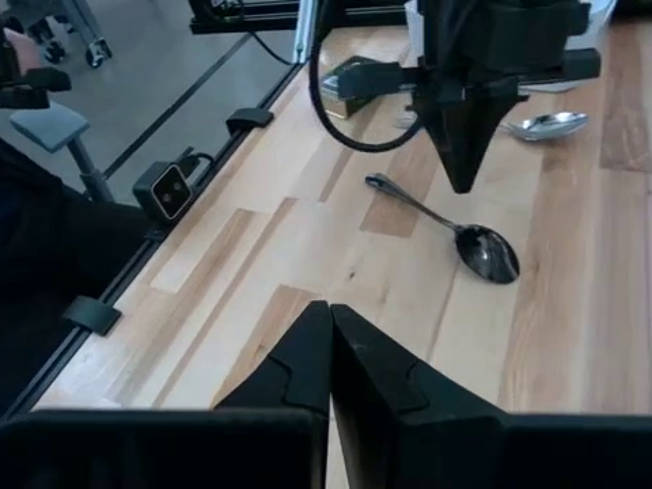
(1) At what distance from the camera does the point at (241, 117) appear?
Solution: Looks like 548 millimetres.
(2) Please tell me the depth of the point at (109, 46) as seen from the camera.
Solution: It's roughly 3410 millimetres from the lens.
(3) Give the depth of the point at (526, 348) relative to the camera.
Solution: Estimated at 300 millimetres.
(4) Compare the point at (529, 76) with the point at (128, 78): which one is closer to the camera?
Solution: The nearer one is the point at (529, 76).
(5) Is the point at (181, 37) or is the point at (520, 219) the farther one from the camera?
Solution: The point at (181, 37) is the more distant one.
